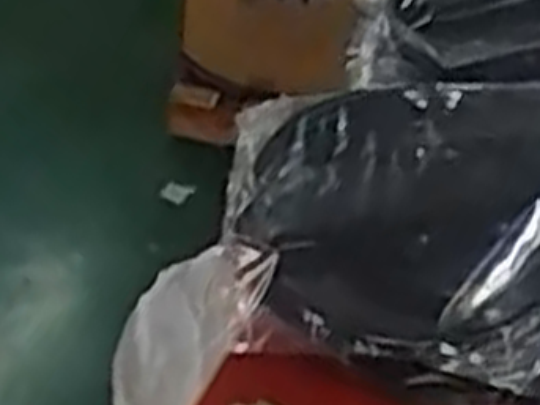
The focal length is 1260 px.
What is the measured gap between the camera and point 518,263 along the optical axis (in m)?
0.820

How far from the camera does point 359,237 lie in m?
0.831

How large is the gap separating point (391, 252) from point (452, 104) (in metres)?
0.158

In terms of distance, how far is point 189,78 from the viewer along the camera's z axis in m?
2.373

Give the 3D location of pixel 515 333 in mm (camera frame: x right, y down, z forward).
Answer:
(148, 79, 781)

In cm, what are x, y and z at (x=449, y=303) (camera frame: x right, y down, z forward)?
(11.0, 6.2, 79.2)

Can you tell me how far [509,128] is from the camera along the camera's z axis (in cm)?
90.2

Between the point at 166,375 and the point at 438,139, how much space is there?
1.458 feet

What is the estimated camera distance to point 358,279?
32.65 inches

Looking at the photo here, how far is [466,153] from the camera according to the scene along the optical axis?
911mm

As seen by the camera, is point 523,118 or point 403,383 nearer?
point 403,383

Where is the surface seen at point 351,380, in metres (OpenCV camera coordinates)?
(0.053, 0.116, 0.840)

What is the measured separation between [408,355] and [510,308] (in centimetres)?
7.0

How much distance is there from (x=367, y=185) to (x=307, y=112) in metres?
0.077

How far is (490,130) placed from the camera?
0.907 m

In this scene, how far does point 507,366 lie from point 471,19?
45.1cm

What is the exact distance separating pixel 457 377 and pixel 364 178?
0.154 m

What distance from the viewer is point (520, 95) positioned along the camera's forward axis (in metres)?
0.901

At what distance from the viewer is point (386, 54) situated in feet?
3.439
